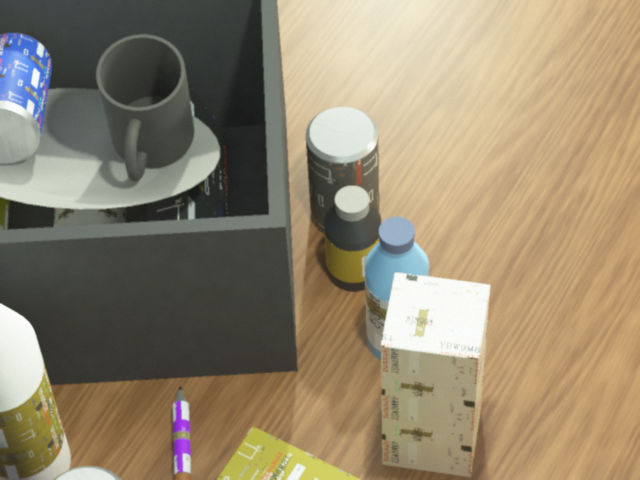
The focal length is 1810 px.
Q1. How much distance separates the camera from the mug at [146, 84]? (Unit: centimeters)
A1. 162

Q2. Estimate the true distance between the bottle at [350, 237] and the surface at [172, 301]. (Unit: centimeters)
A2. 18

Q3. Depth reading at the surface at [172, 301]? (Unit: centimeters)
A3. 153

